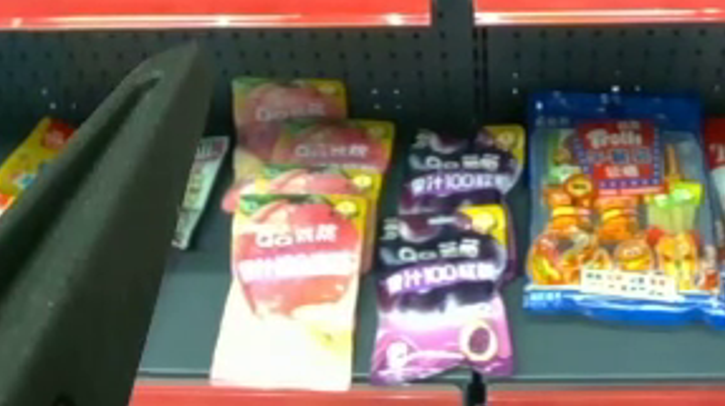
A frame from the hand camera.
Q: If someone who confuses left with right were asked to point at the object on the left here, which would they point at, the purple packet near (440, 250) or the blue packet near (627, 225)?
A: The blue packet
Q: Is the blue packet near (627, 225) closer to the image's left edge than to its right edge?
A: No
